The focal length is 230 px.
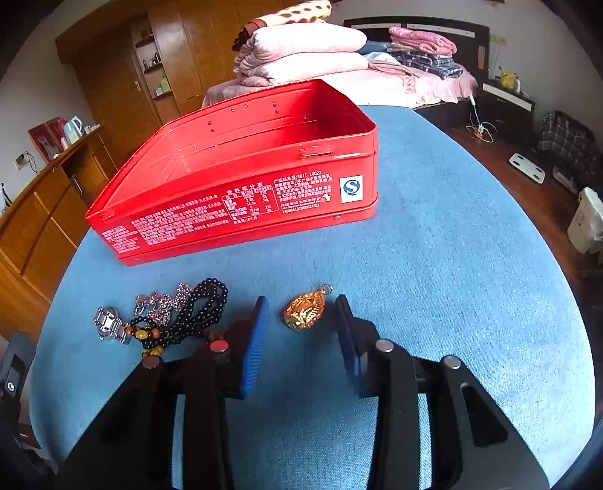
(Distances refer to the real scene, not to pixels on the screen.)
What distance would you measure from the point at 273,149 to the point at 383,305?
0.351ft

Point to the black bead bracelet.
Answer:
(196,313)

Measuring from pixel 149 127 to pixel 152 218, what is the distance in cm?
381.7

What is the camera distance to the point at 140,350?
0.12m

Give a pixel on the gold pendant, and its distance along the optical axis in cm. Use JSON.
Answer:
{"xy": [305, 313], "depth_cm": 12.0}

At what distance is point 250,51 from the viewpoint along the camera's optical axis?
832 mm

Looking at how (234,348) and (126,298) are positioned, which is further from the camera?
(126,298)

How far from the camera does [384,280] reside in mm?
132

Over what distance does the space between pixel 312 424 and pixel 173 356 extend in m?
0.09

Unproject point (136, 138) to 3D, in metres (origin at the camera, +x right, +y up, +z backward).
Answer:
(-2.567, 1.695, -2.625)

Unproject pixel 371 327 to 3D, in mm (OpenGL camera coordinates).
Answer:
(29, -33, -90)

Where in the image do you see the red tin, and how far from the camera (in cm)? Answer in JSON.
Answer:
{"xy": [241, 181], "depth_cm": 13.3}

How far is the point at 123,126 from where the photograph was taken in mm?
2375

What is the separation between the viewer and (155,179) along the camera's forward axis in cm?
25.2

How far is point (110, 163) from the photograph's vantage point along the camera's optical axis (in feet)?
4.79

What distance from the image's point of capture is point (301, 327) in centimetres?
11.9

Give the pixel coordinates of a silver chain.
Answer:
(166, 302)

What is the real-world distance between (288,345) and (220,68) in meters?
3.52

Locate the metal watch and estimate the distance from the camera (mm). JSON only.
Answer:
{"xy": [109, 324], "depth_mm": 125}

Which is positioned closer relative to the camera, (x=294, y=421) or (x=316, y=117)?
(x=294, y=421)

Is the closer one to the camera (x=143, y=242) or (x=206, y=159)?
(x=143, y=242)

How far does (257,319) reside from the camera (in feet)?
0.33
